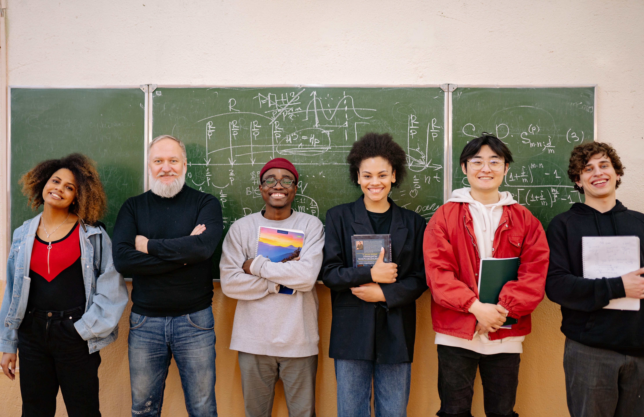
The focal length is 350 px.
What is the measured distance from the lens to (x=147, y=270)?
83.3 inches

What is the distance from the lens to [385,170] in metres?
2.25

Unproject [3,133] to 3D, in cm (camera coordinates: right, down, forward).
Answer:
(-252, -60, 275)

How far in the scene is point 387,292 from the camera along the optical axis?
6.81 ft

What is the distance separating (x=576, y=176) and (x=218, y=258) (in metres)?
2.57

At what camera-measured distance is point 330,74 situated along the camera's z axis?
2.80m

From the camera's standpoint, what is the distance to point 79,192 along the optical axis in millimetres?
2258

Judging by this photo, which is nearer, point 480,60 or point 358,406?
point 358,406

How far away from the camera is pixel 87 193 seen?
2.27 meters

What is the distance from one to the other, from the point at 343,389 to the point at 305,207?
1.31 m

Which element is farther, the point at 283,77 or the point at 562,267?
the point at 283,77

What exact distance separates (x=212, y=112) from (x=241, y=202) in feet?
2.47

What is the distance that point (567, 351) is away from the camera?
2.14 meters

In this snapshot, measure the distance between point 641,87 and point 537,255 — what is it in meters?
1.94

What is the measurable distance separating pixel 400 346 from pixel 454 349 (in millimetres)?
314

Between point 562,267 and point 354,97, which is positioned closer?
point 562,267

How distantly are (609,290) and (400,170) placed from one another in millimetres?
1382

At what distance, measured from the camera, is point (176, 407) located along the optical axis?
276 cm

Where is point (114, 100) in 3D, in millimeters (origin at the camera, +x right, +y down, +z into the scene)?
(-1654, -860, 2773)

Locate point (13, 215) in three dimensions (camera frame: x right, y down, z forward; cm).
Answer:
(-243, 5, 274)

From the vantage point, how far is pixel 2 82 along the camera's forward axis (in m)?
2.79
